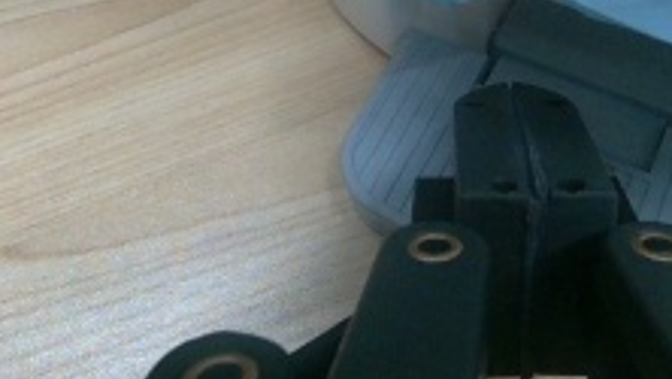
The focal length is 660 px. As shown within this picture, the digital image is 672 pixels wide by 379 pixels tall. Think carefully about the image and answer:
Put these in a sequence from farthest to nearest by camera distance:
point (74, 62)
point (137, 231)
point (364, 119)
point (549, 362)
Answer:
1. point (74, 62)
2. point (137, 231)
3. point (364, 119)
4. point (549, 362)

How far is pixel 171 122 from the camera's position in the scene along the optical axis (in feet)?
0.461

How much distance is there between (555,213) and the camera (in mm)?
73

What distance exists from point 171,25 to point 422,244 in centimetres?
10.3

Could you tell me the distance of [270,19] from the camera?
152 mm

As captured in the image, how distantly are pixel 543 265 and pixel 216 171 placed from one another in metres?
0.076

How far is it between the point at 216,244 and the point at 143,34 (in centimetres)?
5.7

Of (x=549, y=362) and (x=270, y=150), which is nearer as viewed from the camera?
(x=549, y=362)

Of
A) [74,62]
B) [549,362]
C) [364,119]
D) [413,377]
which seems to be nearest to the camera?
[413,377]

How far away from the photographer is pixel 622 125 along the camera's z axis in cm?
10.5

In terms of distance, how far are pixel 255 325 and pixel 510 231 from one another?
0.187ft

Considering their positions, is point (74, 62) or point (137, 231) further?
point (74, 62)

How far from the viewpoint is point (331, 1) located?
0.153 m

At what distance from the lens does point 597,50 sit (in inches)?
4.31

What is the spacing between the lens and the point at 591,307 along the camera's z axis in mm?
74

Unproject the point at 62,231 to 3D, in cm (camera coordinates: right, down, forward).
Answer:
(-4.9, 0.7, 13.1)

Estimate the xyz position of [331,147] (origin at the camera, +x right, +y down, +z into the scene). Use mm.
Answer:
(0, -9, 134)

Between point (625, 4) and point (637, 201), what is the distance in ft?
0.121

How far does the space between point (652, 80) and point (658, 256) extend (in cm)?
5.2

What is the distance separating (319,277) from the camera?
120mm

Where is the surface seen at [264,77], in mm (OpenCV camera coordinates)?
(-15, -24, 144)

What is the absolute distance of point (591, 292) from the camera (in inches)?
2.88
